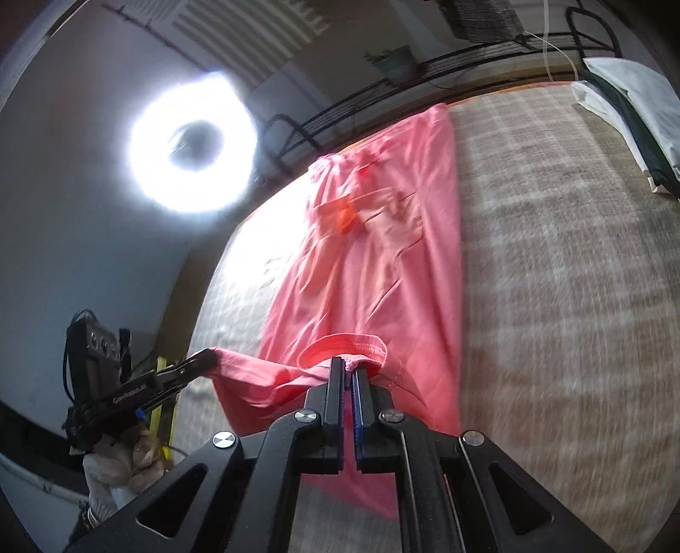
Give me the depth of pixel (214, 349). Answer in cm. 24.2
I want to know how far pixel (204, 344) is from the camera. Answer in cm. 48.7
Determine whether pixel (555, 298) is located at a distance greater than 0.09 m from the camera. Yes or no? Yes.
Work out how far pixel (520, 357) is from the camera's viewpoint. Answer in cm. 14.4
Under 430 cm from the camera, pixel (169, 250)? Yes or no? Yes.
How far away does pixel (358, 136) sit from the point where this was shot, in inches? 42.2
